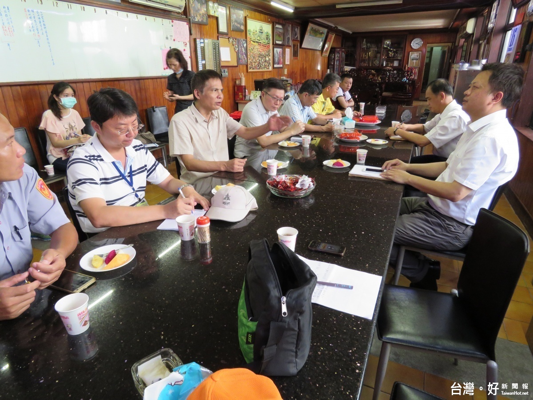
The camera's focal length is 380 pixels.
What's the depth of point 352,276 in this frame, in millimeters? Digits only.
1068
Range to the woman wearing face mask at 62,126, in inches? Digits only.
113.9
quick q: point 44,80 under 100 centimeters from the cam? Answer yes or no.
no
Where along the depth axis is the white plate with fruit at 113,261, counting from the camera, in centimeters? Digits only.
111.3
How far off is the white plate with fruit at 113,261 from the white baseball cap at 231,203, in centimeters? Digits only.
46.8
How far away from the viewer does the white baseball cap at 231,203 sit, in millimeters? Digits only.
1416
